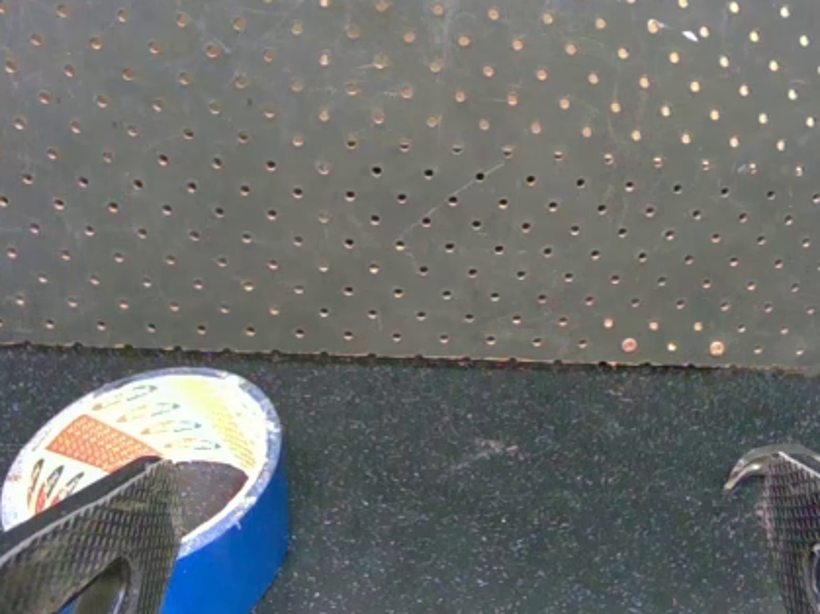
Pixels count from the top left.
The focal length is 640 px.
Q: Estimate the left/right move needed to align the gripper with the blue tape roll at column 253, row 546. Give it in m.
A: Probably 0.077 m left.
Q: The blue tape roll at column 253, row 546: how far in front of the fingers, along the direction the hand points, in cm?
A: I'd say 7.3 cm.
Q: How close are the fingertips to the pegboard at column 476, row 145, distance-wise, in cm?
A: It's 23.2 cm.
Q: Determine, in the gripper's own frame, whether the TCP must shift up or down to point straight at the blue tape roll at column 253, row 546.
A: Move the gripper down.
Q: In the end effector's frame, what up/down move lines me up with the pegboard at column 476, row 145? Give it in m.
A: Move 0.022 m down.
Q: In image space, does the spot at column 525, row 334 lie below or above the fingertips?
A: The spot at column 525, row 334 appears above the fingertips in the shot.
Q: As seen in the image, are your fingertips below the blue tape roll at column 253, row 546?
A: No.
